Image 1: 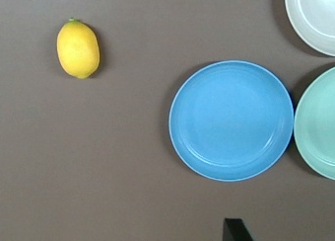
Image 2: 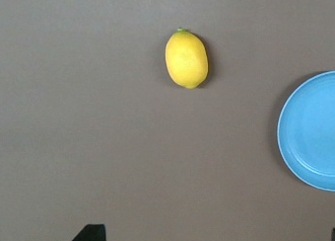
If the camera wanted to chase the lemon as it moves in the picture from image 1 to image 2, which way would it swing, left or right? Right
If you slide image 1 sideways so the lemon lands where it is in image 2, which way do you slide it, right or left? Right
